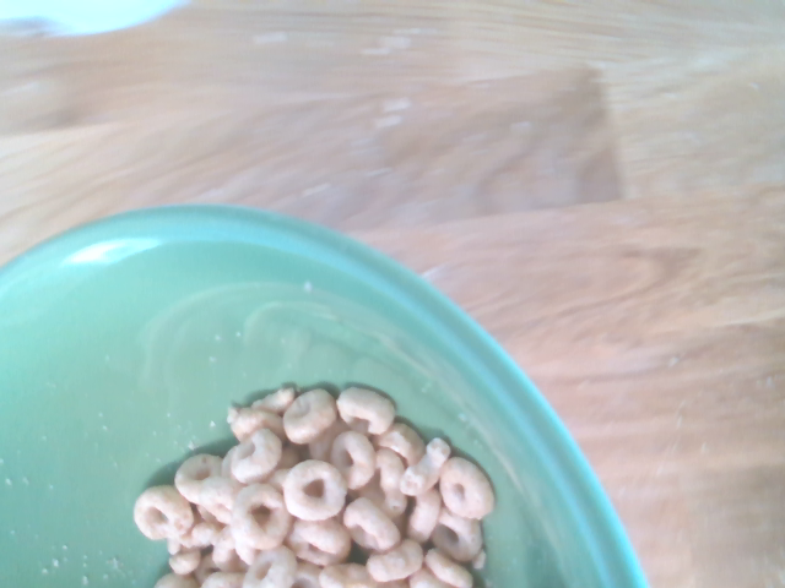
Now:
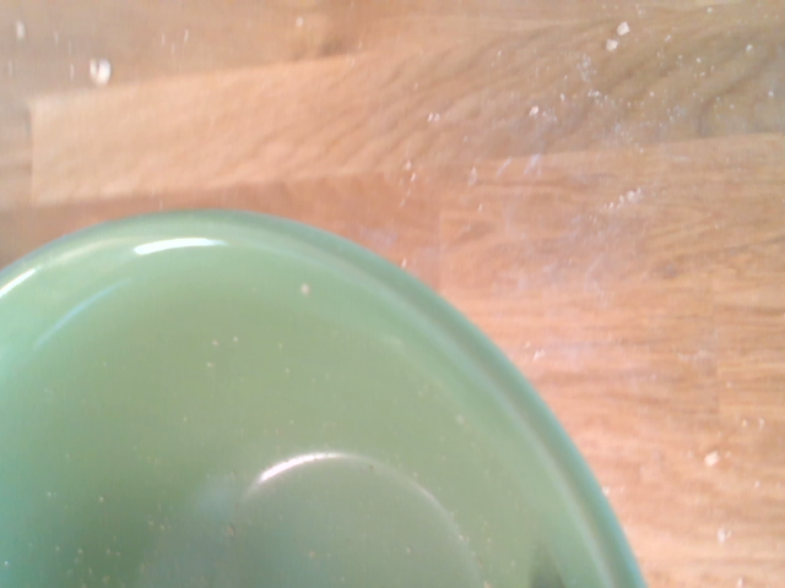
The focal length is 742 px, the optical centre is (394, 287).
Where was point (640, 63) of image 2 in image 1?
[421, 138]
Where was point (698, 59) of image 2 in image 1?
[475, 135]
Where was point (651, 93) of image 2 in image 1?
[435, 170]
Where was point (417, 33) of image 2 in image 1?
[177, 100]
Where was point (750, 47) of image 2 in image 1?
[524, 123]
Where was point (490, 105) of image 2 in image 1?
[269, 182]
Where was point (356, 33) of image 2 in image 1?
[101, 98]
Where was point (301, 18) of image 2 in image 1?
[28, 79]
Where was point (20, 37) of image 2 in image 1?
out of view
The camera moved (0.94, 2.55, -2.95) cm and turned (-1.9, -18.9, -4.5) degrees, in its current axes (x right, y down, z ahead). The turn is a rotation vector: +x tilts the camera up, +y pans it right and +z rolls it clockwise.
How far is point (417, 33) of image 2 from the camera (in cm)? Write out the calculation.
Match in image 1: (177, 100)
Lens distortion: small
Corrected for the turn = (177, 100) rotated by (1.9, 18.9, 4.5) degrees = (442, 74)
Disparity in y = 74 - 33 = 41 px
Pixels from centre = 74 - 287 = -213 px
Depth = (focal length × move down - pixels from centre × move ahead) / disparity = (742 × 2.55 - (-213) × (-2.95)) / 41 = (1892.1 - 628.35) / 41 = 1263.75 / 41 = 30.8 cm
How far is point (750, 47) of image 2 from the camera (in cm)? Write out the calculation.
Match in image 1: (524, 123)
Lens distortion: small
Corrected for the turn = (524, 123) rotated by (1.9, 18.9, 4.5) degrees = (821, 97)
Disparity in x = 821 - 750 = 71 px
Pixels from centre = 821 - 394 = 427 px
Depth = (focal length × move right - pixels from centre × move ahead) / disparity = (742 × 0.94 - 427 × (-2.95)) / 71 = (697.48 - (-1259.65)) / 71 = 1957.13 / 71 = 27.6 cm
